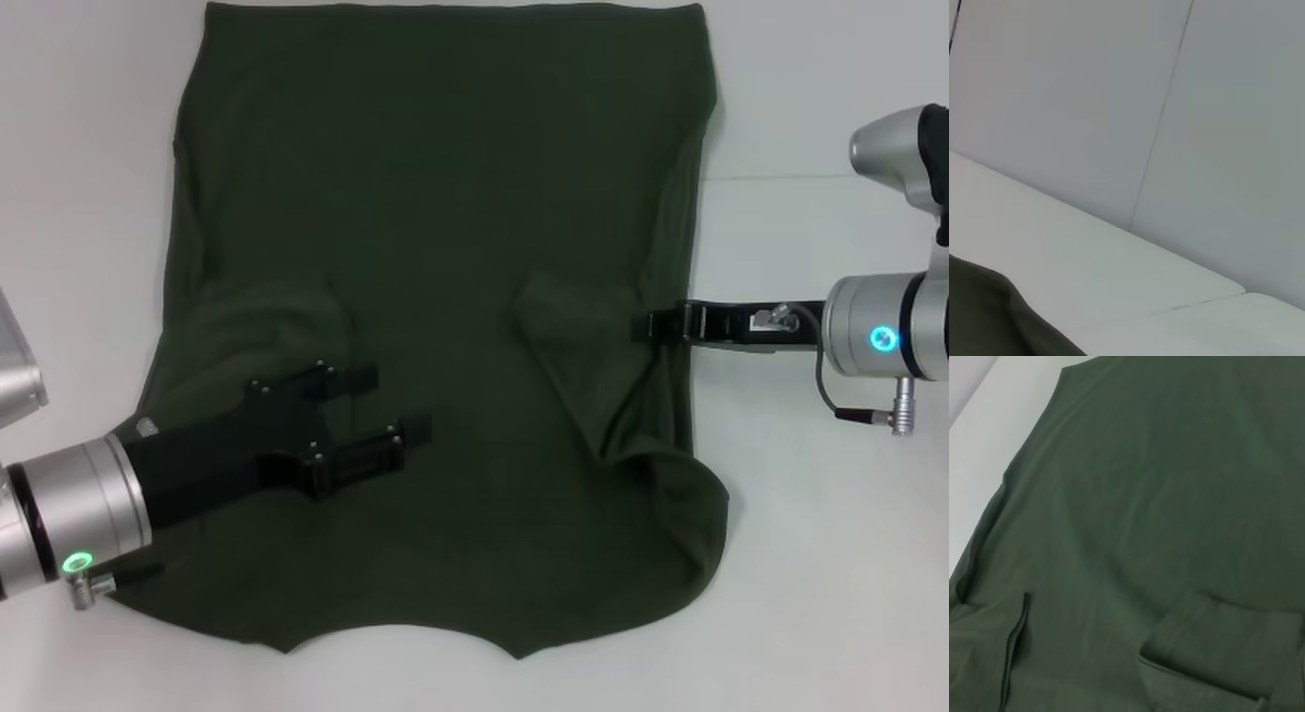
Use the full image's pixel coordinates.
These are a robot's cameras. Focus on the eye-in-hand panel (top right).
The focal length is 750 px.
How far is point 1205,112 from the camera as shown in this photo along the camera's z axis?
964mm

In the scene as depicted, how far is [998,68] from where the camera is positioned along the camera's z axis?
1.159 m

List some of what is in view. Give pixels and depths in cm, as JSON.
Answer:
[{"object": "wall", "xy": [1288, 88], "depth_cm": 89.7}]

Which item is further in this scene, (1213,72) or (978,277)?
(1213,72)

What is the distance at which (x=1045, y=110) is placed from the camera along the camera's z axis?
3.654 feet

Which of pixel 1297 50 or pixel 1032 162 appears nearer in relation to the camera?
pixel 1297 50

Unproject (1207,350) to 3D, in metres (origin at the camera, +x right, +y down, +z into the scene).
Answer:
(0.071, 0.152, 0.659)

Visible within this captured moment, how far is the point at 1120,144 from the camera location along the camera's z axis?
1040mm

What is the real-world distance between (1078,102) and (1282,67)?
12.28 inches

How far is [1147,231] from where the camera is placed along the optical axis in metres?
1.014

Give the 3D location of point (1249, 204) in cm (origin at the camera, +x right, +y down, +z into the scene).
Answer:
(15.2, 3.2, 92.6)

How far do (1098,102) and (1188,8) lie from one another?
18.3 cm

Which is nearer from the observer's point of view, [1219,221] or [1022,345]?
[1022,345]

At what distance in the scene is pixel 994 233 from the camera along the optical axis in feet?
2.730

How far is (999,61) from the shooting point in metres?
1.159

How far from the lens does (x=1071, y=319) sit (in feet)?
2.106

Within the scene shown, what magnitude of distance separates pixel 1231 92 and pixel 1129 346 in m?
0.428

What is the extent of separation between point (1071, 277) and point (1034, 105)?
428 millimetres
